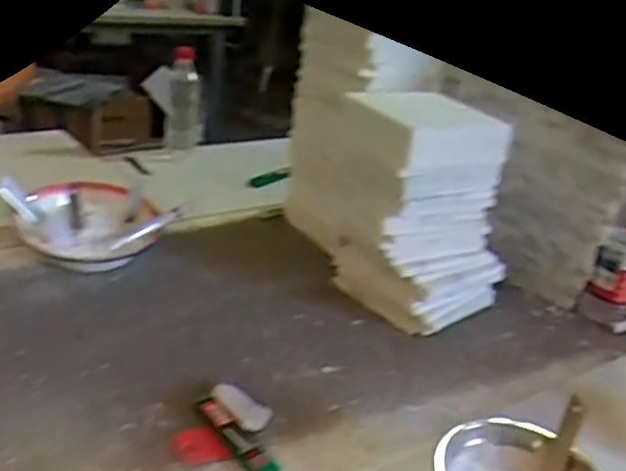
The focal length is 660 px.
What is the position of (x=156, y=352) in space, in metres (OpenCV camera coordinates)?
(-0.172, 0.129, 0.731)

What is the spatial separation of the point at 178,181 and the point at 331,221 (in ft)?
1.525

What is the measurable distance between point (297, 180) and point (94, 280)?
375mm

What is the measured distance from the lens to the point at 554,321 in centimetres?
93.6

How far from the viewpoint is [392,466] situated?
61.7cm

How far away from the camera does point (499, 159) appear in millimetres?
911

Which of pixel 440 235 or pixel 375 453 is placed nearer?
pixel 375 453

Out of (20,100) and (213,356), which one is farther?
(20,100)

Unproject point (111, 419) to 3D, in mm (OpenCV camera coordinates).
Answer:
(-196, 179, 646)

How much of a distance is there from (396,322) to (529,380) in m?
0.187

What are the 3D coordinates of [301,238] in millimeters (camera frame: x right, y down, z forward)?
(-19, 5, 1118)

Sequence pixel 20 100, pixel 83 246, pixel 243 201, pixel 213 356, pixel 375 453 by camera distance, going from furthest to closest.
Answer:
pixel 20 100 → pixel 243 201 → pixel 83 246 → pixel 213 356 → pixel 375 453

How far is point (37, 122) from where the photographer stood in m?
2.368

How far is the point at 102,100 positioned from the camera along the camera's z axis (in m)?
2.582

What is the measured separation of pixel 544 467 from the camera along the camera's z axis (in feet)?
1.978

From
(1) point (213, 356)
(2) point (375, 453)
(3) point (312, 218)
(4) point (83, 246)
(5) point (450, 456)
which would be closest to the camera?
(5) point (450, 456)

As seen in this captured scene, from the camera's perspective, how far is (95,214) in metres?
0.938

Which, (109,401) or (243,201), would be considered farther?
(243,201)

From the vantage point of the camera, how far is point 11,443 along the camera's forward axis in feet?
1.993

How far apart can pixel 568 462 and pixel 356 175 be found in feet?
1.474

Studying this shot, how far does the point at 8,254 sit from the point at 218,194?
1.597 ft

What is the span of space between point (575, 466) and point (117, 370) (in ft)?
1.521

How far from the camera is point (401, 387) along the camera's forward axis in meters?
0.752
